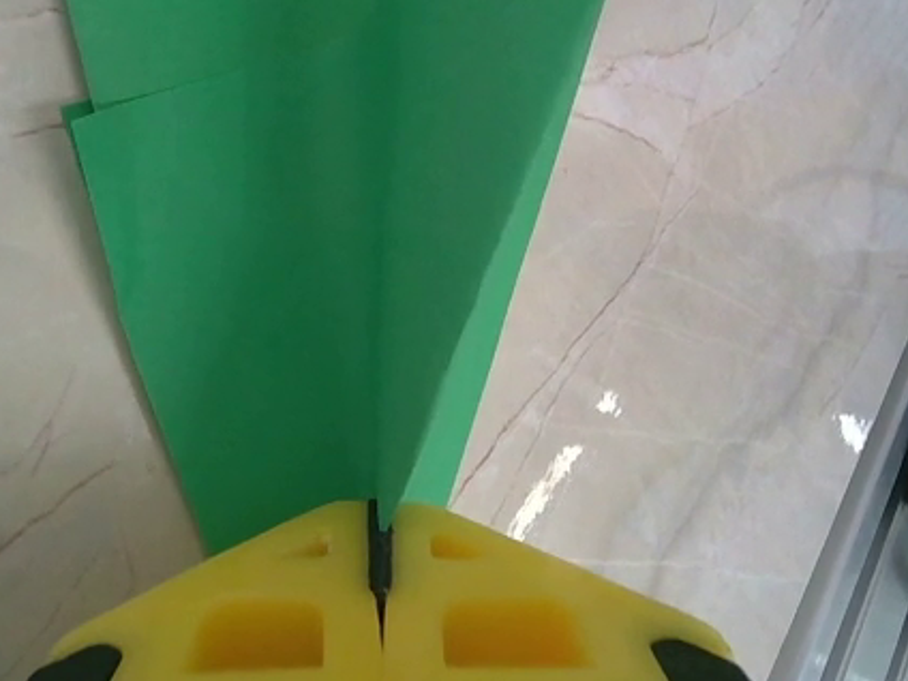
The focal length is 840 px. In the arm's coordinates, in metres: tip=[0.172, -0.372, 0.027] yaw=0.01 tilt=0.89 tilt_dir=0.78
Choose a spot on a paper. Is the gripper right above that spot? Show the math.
Paper: at (347, 39)
Where the gripper would land: (322, 534)
Error right in the picture ≈ 0.002 m
Error up in the picture ≈ 0.061 m
Picture right, in the arm's axes = (cos(yaw), sin(yaw)) = (cos(0.01), sin(0.01)) = (1.000, 0.010)
Picture up, in the arm's axes = (-sin(yaw), cos(yaw)) = (-0.010, 1.000)
Move = error right * picture right + error up * picture up = 0.002 * (1.000, 0.010) + 0.061 * (-0.010, 1.000) = (0.001, 0.061) m
New position = tip + move = (0.172, -0.372) + (0.001, 0.061) = (0.173, -0.311) m
Distance to move = sqrt(0.001^2 + 0.061^2) = 0.061 m
Lined up (within 0.02 m)? 0.061 >= 0.02, so no
